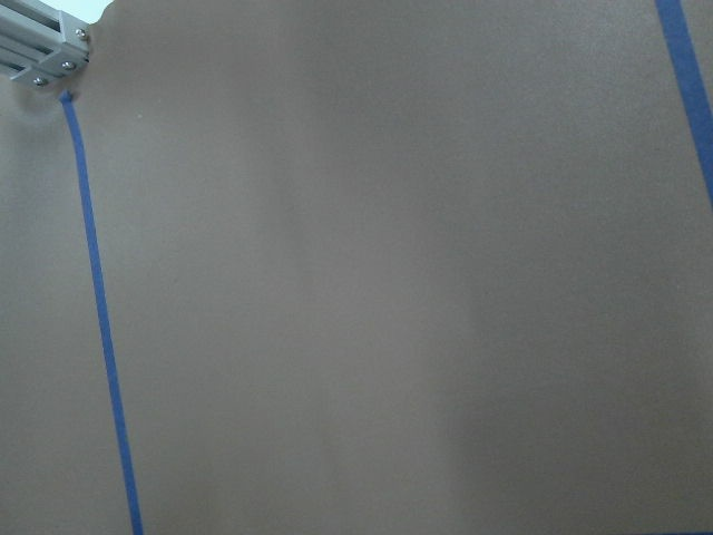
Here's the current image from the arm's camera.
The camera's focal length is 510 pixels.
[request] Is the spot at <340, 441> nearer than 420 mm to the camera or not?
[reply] yep
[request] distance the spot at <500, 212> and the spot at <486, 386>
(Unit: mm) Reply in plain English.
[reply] The spot at <500, 212> and the spot at <486, 386> are 94 mm apart.
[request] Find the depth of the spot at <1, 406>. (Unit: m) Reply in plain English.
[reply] The camera is separated from the spot at <1, 406> by 0.434 m.
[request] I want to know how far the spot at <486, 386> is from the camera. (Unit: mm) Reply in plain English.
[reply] From where the picture was taken, the spot at <486, 386> is about 277 mm away.
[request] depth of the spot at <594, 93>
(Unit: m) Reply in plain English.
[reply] The estimated depth of the spot at <594, 93> from the camera is 0.259 m.
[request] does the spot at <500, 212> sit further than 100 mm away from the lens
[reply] yep
